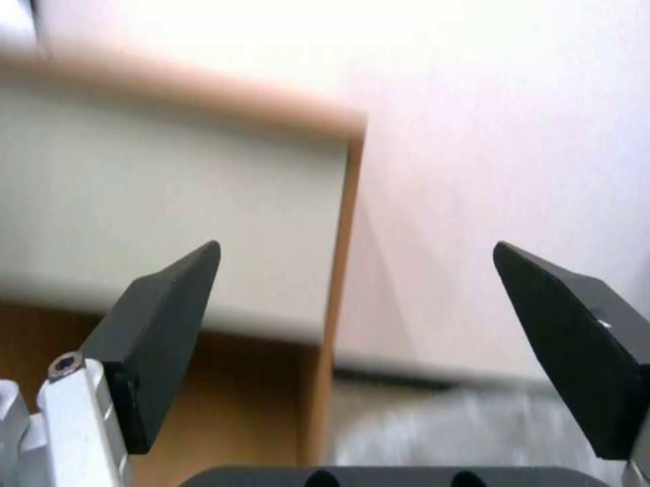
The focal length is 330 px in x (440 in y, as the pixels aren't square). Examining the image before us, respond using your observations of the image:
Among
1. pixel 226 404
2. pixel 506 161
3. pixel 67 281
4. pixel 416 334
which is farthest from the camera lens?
pixel 416 334

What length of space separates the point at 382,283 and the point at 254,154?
0.497m

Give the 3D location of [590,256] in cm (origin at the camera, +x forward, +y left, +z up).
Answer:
(71.4, -57.6, -1.8)

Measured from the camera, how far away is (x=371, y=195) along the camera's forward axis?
2.140 ft

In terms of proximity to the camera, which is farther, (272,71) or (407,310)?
(407,310)

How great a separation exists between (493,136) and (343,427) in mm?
516

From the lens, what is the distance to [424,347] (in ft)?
2.517

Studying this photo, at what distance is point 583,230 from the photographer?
2.280 feet

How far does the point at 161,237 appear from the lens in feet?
0.934

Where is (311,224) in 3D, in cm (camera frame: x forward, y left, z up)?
(28.3, 1.2, 1.3)

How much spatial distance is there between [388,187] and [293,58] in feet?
0.816

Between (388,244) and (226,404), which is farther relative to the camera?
(388,244)

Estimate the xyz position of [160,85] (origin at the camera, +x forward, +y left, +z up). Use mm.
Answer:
(244, 121, 89)

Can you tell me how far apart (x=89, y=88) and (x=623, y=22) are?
2.609ft

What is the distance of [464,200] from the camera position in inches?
26.13

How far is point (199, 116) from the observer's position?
0.824ft

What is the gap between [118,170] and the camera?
265 mm

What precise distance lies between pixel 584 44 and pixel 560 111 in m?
0.087

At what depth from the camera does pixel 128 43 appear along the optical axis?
1.815 ft

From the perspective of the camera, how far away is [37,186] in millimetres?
269

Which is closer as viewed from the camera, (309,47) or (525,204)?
(309,47)

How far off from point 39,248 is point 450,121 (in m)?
0.609

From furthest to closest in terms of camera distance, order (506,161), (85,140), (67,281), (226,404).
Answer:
(506,161), (226,404), (67,281), (85,140)
